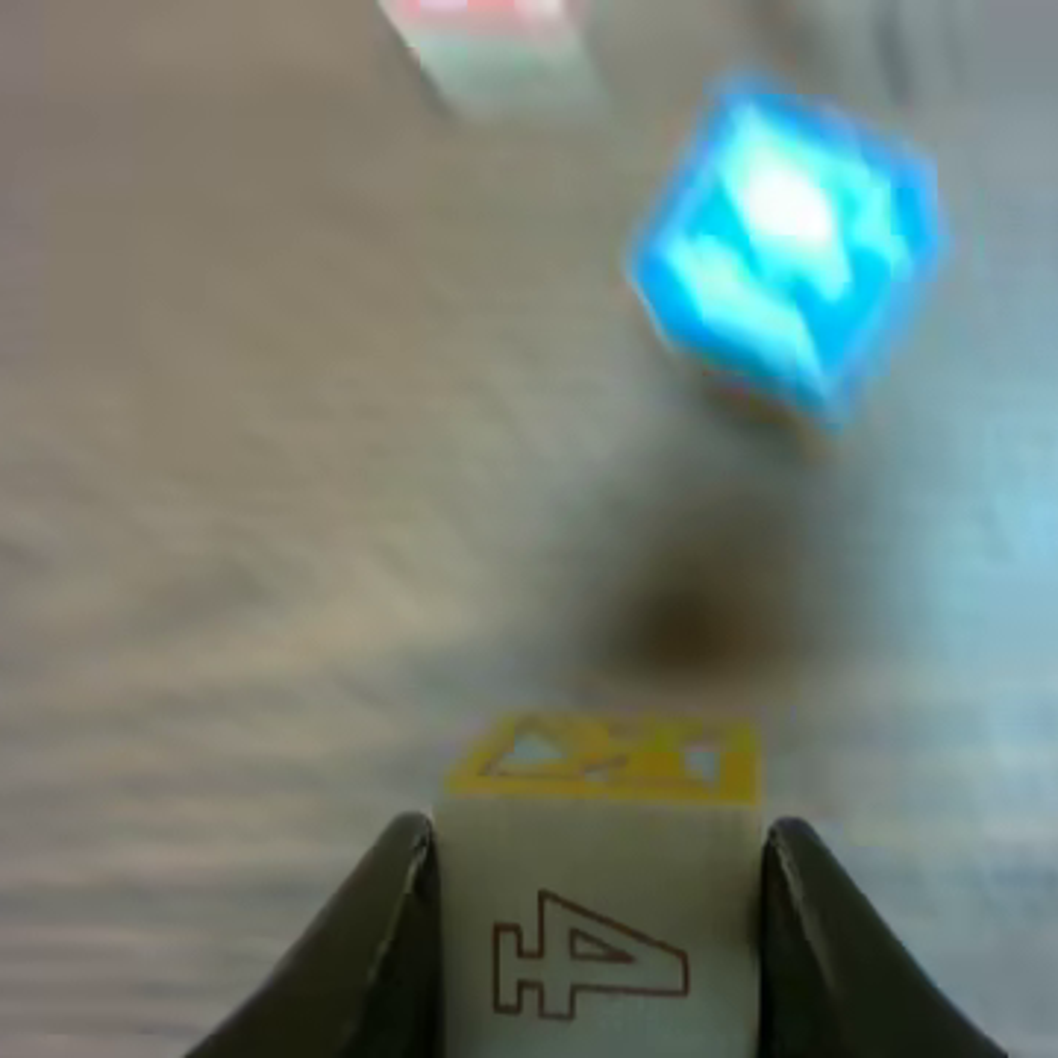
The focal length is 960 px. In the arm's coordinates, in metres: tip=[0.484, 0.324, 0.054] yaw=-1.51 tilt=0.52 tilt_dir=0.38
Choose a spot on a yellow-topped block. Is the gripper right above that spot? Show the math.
Yellow-topped block: pixel (606, 938)
Going straight down, the gripper lands at: (597, 875)
Error right in the image ≈ 0.003 m
Error up in the image ≈ -0.002 m
Image right, in the arm's axes = (cos(yaw), sin(yaw)) = (cos(-1.51), sin(-1.51)) = (0.061, -0.998)
Image up, in the arm's axes = (-sin(yaw), cos(yaw)) = (0.998, 0.061)
Move = error right × image right + error up × image up = 0.003 × (0.061, -0.998) + (-0.002) × (0.998, 0.061) = (-0.002, -0.003) m
New position = tip + move = (0.484, 0.324) + (-0.002, -0.003) = (0.482, 0.321) m
Distance to move = √((-0.002)² + (-0.003)²) = 0.004 m
Lined up (within 0.02 m)? 0.004 < 0.02, so yes
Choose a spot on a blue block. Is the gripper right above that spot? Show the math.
Blue block: pixel (786, 227)
Going straight down, the gripper lands at: (597, 875)
Error right in the image ≈ 0.019 m
Error up in the image ≈ 0.074 m
Image right, in the arm's axes = (cos(yaw), sin(yaw)) = (cos(-1.51), sin(-1.51)) = (0.061, -0.998)
Image up, in the arm's axes = (-sin(yaw), cos(yaw)) = (0.998, 0.061)
Move = error right × image right + error up × image up = 0.019 × (0.061, -0.998) + 0.074 × (0.998, 0.061) = (0.075, -0.014) m
New position = tip + move = (0.484, 0.324) + (0.075, -0.014) = (0.559, 0.310) m
Distance to move = √(0.075² + (-0.014)²) = 0.076 m
Lined up (within 0.02 m)? 0.076 ≥ 0.02, so no
